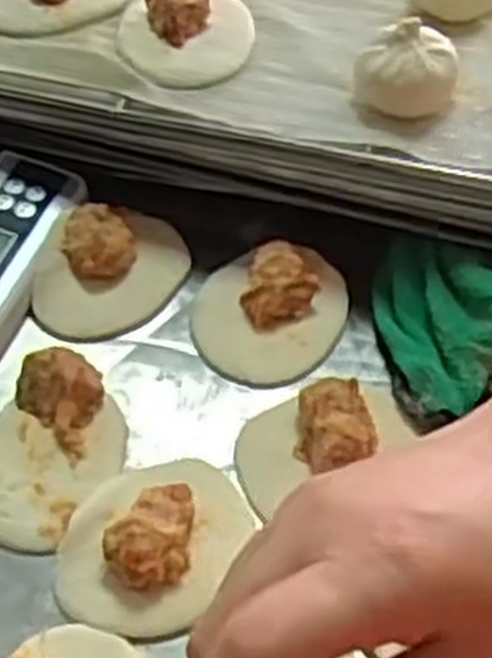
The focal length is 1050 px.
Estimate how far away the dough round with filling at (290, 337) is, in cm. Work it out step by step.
Edges: (190, 312), (349, 312)
Physical span ≈ 8.9 cm
Apparent span = 349 − 190 = 159 px
Distance = focal length × physical span ÷ apparent span = 1050 × 8.9 ÷ 159 = 58.8 cm
